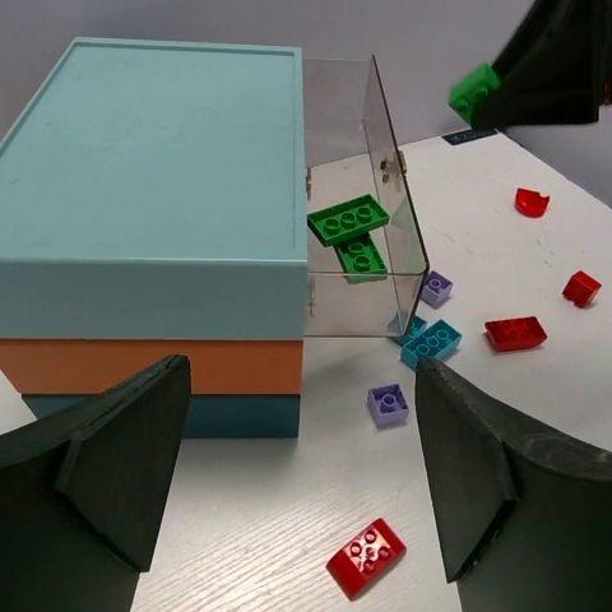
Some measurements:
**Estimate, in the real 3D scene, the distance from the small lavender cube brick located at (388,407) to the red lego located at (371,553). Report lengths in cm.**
approx. 13.7 cm

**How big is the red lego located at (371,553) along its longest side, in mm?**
approx. 59 mm

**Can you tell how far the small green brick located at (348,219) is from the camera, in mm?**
approx. 422 mm

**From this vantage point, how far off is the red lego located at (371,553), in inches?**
approx. 15.8 in

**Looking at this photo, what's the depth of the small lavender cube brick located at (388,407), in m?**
approx. 0.490 m

